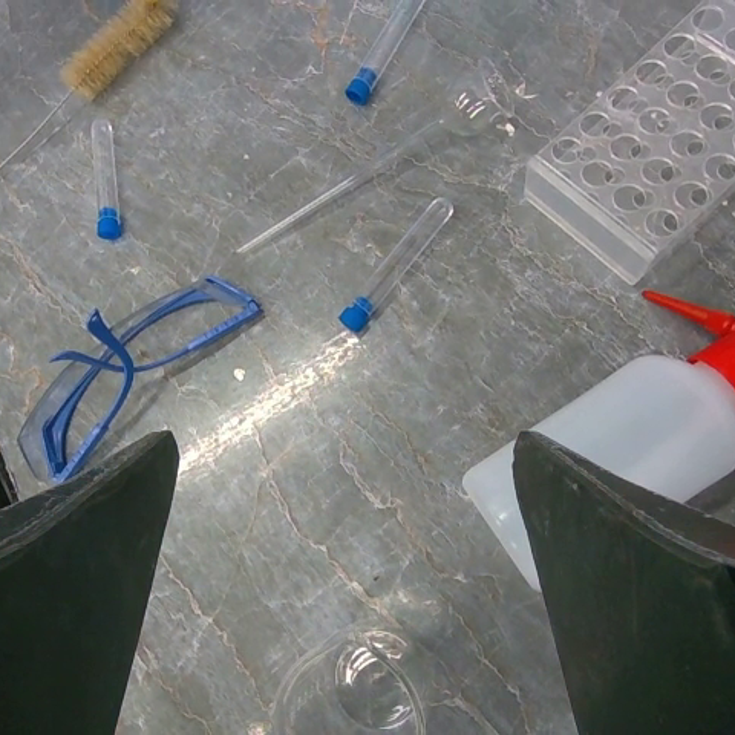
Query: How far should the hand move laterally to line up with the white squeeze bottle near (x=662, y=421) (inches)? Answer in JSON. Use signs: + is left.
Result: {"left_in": -5.0}
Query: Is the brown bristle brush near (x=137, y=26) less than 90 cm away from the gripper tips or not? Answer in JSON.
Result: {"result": true}
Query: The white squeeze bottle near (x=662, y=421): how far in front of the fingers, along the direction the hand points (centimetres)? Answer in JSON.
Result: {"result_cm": 5.6}
